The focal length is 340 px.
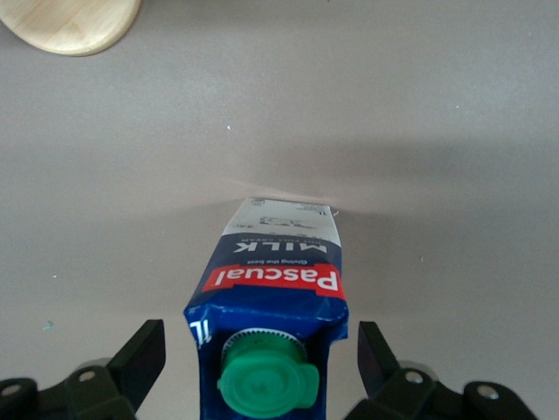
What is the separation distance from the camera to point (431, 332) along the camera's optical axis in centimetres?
33.1

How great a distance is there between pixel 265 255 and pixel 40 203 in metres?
0.27

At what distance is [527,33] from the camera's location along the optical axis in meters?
0.26

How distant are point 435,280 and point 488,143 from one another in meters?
0.13

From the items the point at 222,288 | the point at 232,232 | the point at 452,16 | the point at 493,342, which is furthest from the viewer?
the point at 493,342

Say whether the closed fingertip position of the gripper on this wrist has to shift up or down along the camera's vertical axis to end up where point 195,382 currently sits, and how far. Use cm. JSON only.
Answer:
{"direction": "down", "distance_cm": 11.8}

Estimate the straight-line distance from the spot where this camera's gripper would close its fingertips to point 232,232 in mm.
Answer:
65

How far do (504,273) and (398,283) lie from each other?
0.320 feet

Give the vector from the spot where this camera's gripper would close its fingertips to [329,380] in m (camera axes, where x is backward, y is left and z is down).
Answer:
(-0.186, -0.060, 0.110)

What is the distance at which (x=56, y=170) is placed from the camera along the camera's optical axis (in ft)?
0.99

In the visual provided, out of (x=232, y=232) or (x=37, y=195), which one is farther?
(x=37, y=195)

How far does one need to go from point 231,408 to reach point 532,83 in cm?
31.8

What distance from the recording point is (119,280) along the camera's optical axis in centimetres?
32.9

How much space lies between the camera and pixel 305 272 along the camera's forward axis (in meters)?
0.14

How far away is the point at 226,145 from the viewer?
0.29 metres

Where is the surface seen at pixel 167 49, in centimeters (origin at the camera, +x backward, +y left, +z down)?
(-27.4, 9.4, -13.4)

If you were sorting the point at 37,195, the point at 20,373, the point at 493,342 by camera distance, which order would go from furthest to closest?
the point at 20,373 > the point at 493,342 > the point at 37,195

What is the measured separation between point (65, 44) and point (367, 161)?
0.26 metres

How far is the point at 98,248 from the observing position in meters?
0.32

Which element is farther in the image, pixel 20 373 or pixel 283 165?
pixel 20 373

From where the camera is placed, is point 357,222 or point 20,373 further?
point 20,373

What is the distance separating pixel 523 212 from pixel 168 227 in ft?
1.05

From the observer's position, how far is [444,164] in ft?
0.95

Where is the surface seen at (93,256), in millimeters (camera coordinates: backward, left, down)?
(-324, 182, 41)

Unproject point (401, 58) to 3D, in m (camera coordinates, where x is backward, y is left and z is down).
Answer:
(-0.269, -0.095, -0.124)

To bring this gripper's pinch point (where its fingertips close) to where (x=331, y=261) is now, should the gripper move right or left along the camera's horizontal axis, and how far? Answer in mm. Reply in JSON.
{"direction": "right", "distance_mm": 34}

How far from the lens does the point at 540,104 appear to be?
274 mm
